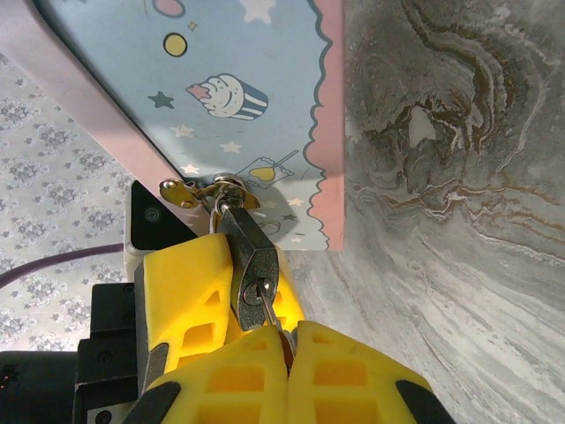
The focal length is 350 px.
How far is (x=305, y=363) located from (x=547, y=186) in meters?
0.084

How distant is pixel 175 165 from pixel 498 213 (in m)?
0.111

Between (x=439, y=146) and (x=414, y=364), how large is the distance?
0.130m

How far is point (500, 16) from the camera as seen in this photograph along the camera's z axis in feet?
0.338

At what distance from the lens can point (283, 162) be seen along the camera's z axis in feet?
0.377

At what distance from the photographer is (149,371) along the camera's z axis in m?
0.113

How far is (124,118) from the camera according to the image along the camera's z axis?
9.6 cm

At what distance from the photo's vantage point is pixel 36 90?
2.191ft

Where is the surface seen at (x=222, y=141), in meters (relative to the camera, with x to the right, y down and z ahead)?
(-0.019, -0.022, 0.106)

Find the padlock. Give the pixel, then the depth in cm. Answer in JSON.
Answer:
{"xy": [252, 265], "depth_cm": 10.5}

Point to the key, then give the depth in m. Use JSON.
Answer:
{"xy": [269, 311], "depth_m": 0.114}

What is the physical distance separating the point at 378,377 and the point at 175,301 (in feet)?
0.230

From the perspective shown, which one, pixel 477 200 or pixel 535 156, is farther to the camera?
pixel 477 200

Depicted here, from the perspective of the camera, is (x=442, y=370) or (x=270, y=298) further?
(x=442, y=370)

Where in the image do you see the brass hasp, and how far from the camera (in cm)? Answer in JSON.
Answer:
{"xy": [207, 190], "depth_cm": 12.9}

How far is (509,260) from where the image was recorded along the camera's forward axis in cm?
11.5

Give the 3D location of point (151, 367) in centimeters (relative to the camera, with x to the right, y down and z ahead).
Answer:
(-4.3, 5.1, 11.2)

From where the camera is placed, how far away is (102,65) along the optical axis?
82 mm

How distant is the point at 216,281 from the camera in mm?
110

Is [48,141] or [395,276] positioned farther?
[48,141]
